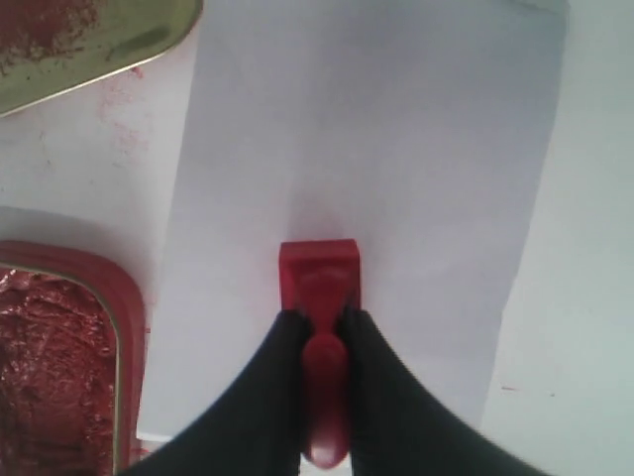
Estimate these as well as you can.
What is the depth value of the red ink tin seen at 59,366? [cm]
around 21.1 cm
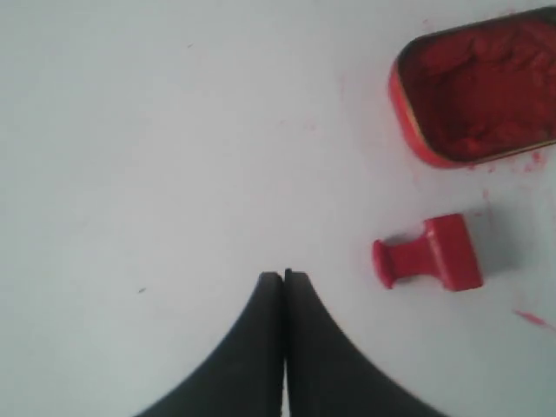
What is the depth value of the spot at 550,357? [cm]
around 24.5 cm
